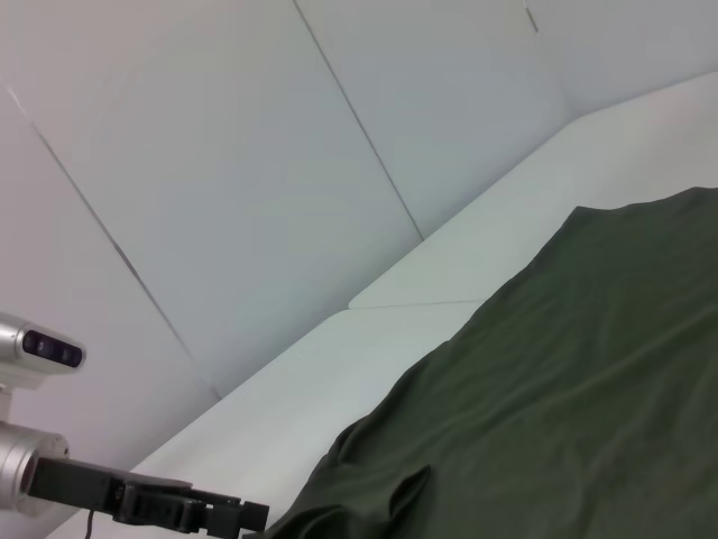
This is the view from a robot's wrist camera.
depth of the surface at [459, 207]: 1099 millimeters
depth of the shirt at [562, 393]: 445 millimeters
viewer distance to the surface at [500, 51]: 1155 millimeters
closer to camera (the surface at [125, 75] vs the surface at [519, 103]): the surface at [125, 75]
the surface at [266, 472] observed depth: 595 millimeters
the surface at [422, 250] depth from viewpoint: 995 millimeters
the surface at [266, 472] distance from the shirt at [562, 393]: 278 millimeters
